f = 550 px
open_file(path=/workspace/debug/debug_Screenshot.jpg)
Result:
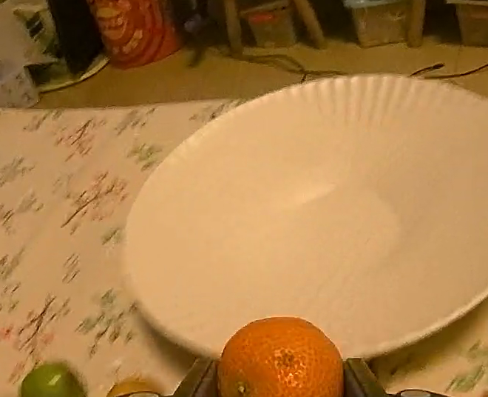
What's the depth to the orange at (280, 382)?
about 12.9 cm
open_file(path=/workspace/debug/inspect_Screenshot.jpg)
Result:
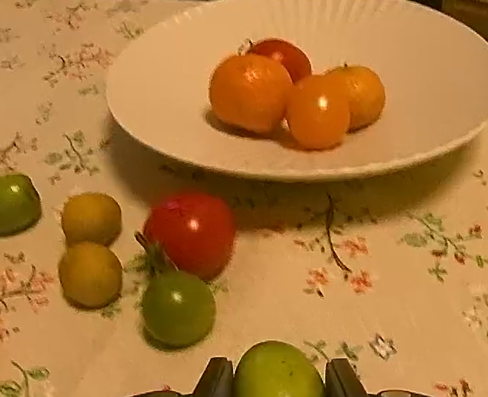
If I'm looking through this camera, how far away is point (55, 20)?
about 47.2 cm
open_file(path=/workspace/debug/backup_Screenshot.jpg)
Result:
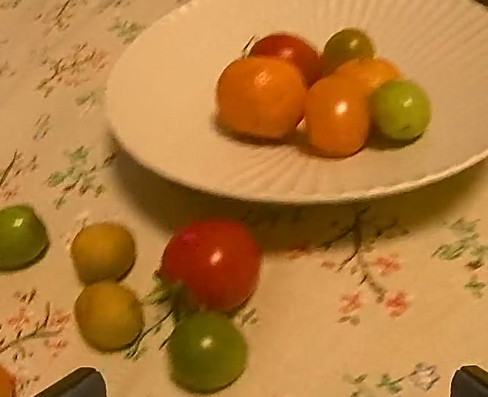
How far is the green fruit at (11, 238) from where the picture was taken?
about 23.7 cm
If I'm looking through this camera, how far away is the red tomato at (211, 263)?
about 19.5 cm
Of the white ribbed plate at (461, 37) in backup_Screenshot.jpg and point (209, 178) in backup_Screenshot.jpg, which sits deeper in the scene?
the white ribbed plate at (461, 37) in backup_Screenshot.jpg
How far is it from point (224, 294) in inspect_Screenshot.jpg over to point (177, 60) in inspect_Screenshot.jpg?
about 16.6 cm
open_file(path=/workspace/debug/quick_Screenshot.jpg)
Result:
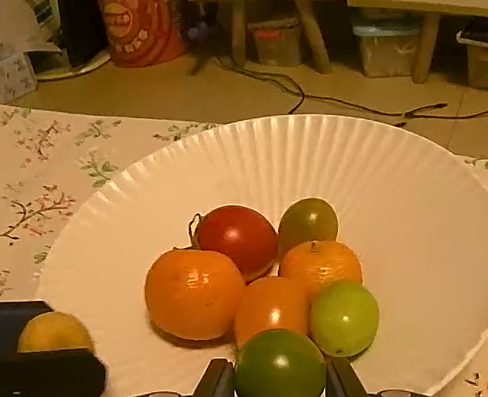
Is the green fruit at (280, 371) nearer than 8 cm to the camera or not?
nope
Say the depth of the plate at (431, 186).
about 26.1 cm
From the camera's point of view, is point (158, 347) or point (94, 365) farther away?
point (158, 347)
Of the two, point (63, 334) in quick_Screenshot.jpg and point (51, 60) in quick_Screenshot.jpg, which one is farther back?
point (51, 60) in quick_Screenshot.jpg
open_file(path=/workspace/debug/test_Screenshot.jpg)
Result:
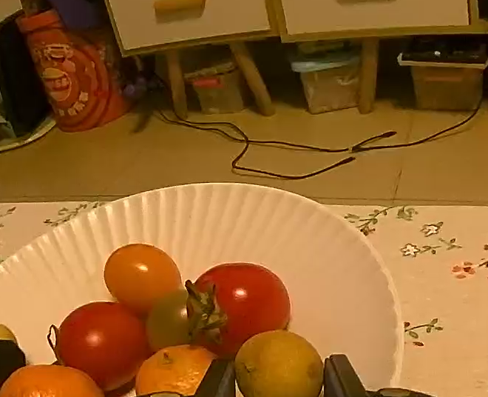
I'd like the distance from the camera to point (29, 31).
about 132.9 cm
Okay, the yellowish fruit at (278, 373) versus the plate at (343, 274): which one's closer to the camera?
the yellowish fruit
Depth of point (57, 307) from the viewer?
about 25.8 cm
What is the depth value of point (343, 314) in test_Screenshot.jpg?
about 19.4 cm
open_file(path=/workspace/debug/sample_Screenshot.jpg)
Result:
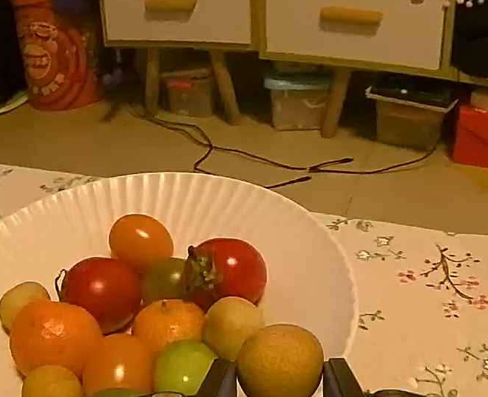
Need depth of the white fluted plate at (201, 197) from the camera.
about 31.7 cm
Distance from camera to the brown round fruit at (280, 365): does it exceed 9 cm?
yep
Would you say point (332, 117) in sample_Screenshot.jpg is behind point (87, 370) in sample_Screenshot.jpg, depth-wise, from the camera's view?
yep
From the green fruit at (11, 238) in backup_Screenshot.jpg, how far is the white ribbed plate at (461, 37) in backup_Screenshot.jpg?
about 25.5 cm
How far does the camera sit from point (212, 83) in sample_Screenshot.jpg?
about 129.4 cm
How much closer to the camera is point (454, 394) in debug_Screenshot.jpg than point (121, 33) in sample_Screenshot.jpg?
104.0 cm
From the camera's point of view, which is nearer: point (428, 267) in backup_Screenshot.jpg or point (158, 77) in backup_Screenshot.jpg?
point (428, 267) in backup_Screenshot.jpg
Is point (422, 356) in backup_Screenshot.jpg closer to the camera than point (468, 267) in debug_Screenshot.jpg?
yep
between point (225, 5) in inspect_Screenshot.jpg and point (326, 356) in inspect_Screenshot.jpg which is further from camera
point (225, 5) in inspect_Screenshot.jpg
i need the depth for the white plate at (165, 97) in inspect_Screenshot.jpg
about 29.8 cm
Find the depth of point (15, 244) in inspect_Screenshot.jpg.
about 25.6 cm
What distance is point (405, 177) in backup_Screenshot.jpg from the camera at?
about 19.9 cm
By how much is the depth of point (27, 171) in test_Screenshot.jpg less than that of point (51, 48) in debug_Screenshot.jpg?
28.6 cm
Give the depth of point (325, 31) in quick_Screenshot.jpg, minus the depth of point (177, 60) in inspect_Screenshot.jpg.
92.7 cm
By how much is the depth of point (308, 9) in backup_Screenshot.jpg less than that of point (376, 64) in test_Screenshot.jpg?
76.2 cm
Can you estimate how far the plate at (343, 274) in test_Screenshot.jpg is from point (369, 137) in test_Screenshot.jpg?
about 89.5 cm
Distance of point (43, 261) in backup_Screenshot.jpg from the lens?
about 24.8 cm
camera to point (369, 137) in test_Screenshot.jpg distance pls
about 106.5 cm
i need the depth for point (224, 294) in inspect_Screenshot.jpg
about 21.6 cm
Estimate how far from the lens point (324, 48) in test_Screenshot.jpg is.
about 112.4 cm
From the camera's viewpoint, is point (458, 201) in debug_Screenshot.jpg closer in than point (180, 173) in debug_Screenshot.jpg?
yep
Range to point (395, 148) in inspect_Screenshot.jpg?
about 24.9 cm
